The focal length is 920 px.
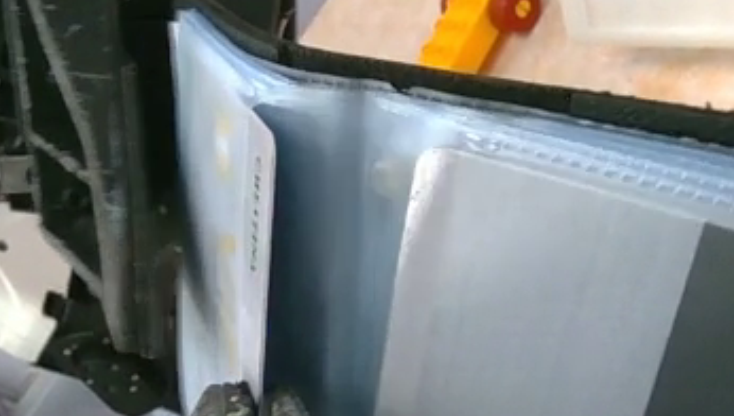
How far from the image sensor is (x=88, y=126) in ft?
0.583

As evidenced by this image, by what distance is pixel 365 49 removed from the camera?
65.9 cm

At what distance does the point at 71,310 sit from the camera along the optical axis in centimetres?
44.6

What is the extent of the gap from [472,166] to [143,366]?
14.99 inches

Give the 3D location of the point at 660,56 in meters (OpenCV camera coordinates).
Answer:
(0.137, -0.070, 0.452)

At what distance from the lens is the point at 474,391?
0.128 m

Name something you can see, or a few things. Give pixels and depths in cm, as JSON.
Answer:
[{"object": "small yellow toy", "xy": [482, 5], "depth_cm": 52.8}, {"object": "white credit card", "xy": [232, 217], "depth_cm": 14.1}]

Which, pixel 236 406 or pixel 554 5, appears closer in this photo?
pixel 236 406

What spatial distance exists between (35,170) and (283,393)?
118 mm

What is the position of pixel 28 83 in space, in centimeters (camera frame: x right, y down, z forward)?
(-8.2, -3.0, 21.7)

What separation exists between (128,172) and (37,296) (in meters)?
0.299

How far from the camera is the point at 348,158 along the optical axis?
132 mm

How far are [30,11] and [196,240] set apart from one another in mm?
85

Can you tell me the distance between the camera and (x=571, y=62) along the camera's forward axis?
0.496 meters

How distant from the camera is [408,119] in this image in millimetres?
127

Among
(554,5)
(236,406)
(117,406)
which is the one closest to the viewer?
(236,406)

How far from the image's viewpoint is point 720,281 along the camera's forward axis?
0.108 metres
